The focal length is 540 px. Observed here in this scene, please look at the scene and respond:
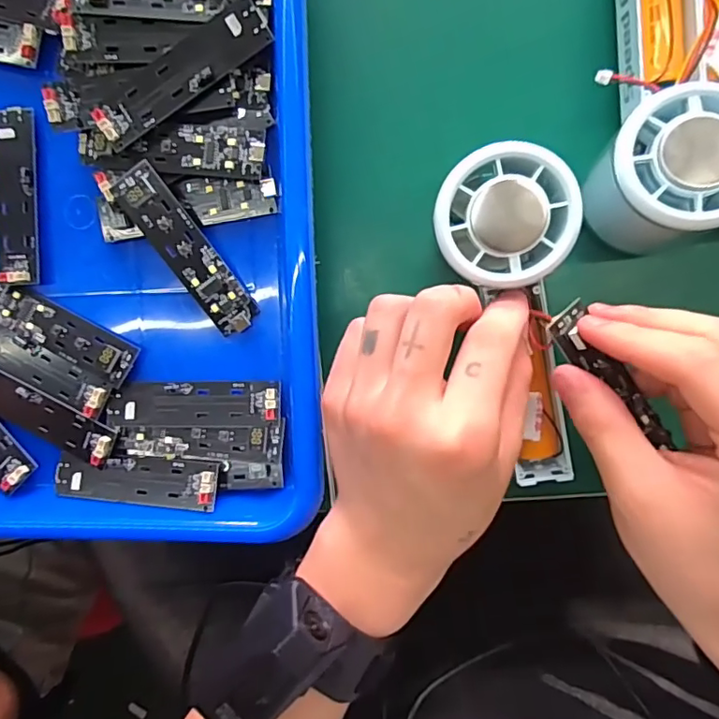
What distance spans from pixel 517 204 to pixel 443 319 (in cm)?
6.2

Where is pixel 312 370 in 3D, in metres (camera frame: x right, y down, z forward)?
(-0.023, 0.005, 0.251)

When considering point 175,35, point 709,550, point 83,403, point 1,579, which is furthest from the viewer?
point 1,579

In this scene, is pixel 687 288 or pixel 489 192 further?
pixel 687 288

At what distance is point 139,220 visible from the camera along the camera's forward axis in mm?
255

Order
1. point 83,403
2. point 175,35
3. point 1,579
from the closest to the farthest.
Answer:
point 175,35, point 83,403, point 1,579

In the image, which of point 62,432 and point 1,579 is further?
point 1,579

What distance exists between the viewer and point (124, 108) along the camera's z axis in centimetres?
24.5

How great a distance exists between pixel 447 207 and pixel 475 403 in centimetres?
8.4

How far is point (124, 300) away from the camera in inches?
10.83

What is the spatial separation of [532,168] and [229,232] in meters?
0.15

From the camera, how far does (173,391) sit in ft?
0.88

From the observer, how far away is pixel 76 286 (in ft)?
0.91

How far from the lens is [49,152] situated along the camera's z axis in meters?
0.27

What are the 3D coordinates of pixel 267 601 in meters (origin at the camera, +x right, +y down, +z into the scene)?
(-0.039, 0.102, 0.227)

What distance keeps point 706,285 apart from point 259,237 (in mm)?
227

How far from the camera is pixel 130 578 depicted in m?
0.40

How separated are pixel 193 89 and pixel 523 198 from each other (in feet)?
0.52

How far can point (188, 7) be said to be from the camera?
0.24 metres

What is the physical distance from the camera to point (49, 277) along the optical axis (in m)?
0.28

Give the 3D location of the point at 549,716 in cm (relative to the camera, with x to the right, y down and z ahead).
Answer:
(11.6, 22.0, 34.6)

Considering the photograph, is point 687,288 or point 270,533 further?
point 687,288

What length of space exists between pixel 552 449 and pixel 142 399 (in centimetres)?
20.5
